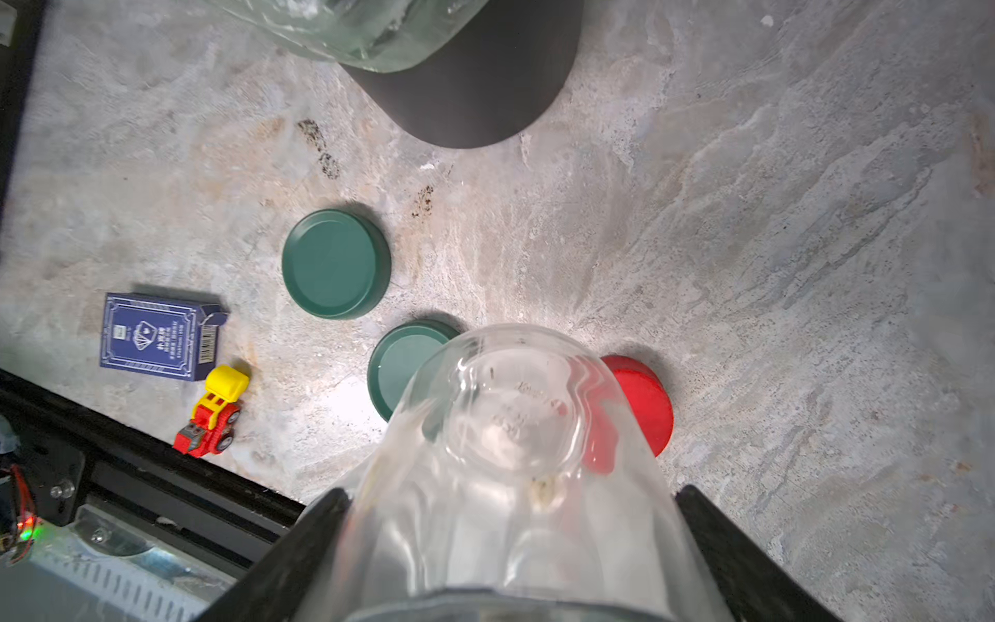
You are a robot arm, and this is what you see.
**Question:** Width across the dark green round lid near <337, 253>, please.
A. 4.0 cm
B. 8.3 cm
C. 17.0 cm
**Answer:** B.

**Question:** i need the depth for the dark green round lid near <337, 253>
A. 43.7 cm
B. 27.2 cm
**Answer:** B.

